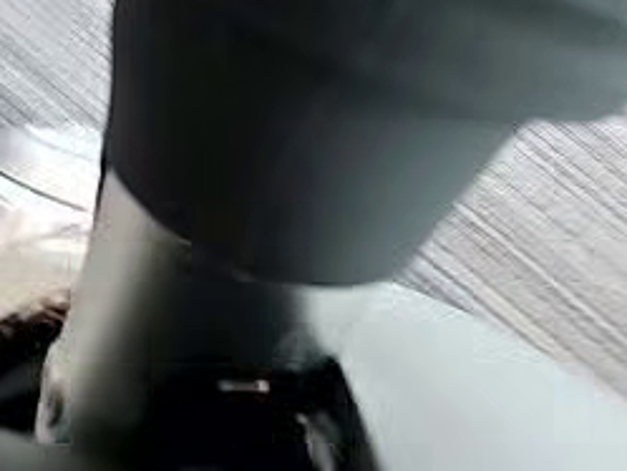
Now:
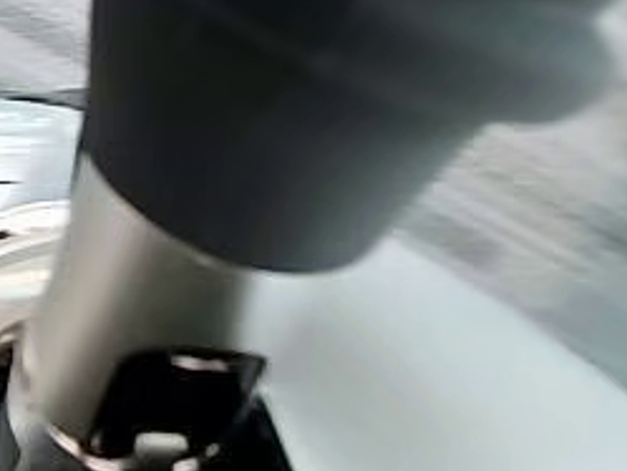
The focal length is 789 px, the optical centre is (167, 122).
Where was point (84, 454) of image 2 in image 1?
moved
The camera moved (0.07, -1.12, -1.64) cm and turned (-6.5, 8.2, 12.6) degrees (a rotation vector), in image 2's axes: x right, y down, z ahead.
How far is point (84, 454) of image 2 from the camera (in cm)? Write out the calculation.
Same point in image 1: it moved, so can't triangulate
Estimated depth ≈ 11.8 cm
